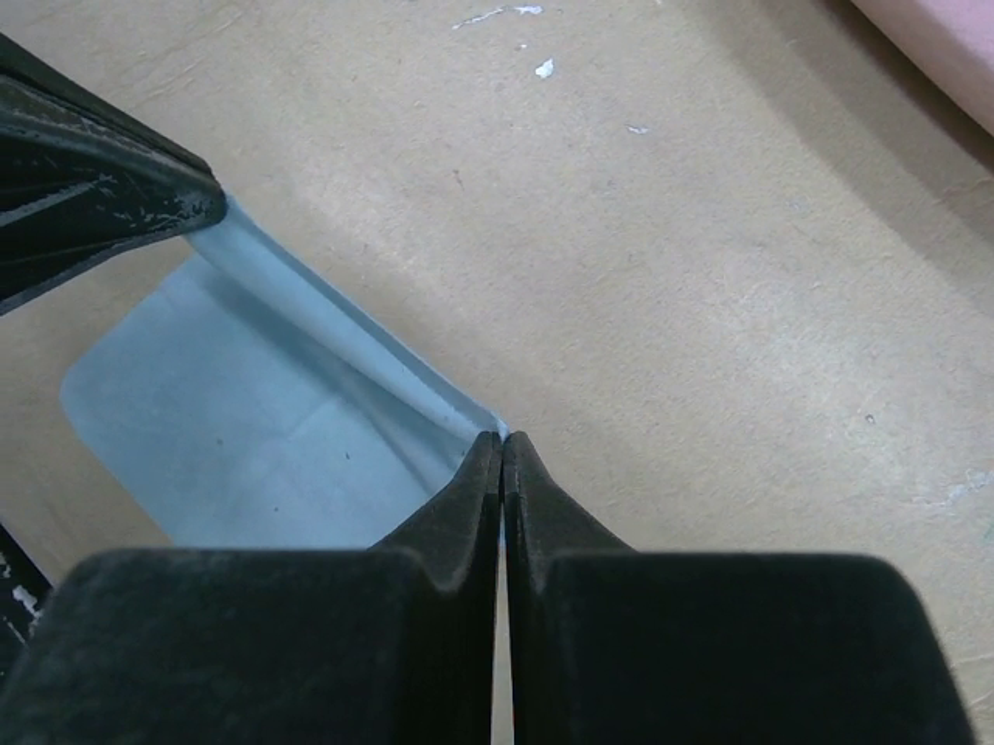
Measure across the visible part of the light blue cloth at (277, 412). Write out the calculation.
Actual span ≈ 9.4 cm
Opposite edges: (168, 534), (366, 315)
Span in pixels = √((366 − 168)² + (534 − 315)²) = 295 px
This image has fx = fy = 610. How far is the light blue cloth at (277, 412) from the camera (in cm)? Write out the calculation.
Depth = focal length × actual span / span in pixels = 610 × 9.4 / 295 = 19.4 cm
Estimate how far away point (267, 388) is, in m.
0.194
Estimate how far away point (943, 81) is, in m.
0.176
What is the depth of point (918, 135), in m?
0.195
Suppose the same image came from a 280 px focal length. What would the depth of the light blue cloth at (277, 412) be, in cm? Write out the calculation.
Depth = focal length × actual span / span in pixels = 280 × 9.4 / 295 = 8.9 cm
